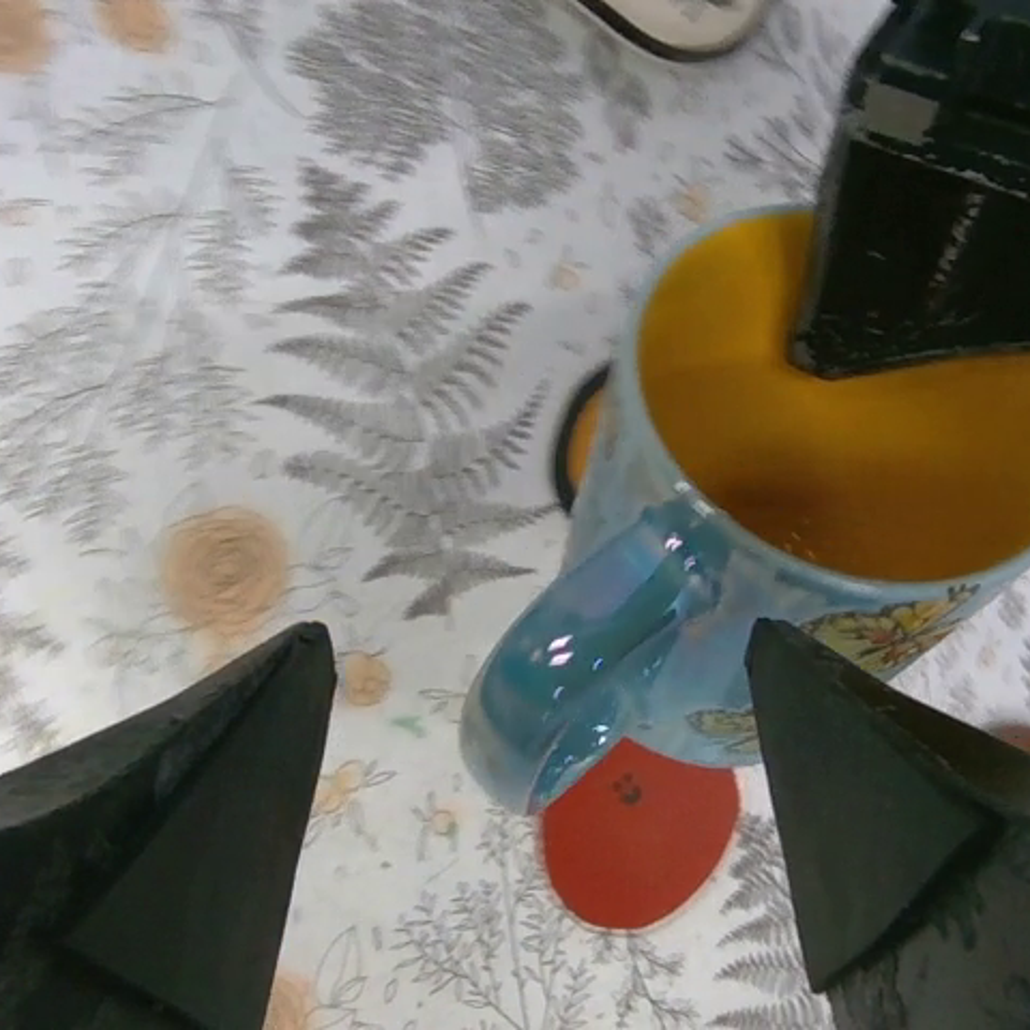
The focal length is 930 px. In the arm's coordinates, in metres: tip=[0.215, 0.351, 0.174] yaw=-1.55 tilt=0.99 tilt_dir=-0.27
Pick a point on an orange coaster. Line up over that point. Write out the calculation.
Orange coaster: pixel (638, 831)
Spot straight below the gripper: (512, 635)
Offset right in the image ≈ 0.113 m
Offset up in the image ≈ -0.085 m
Image right, in the arm's axes = (cos(yaw), sin(yaw)) = (cos(-1.55), sin(-1.55)) = (0.021, -1.000)
Image up, in the arm's axes = (-sin(yaw), cos(yaw)) = (1.000, 0.021)
Move = offset right * image right + offset up * image up = 0.113 * (0.021, -1.000) + (-0.085) * (1.000, 0.021) = (-0.083, -0.115) m
Target = tip + move = (0.215, 0.351) + (-0.083, -0.115) = (0.132, 0.236) m
Length of the move = sqrt((-0.083)^2 + (-0.115)^2) = 0.142 m
Lined up before the move (within 0.02 m)? 0.142 >= 0.02, so no
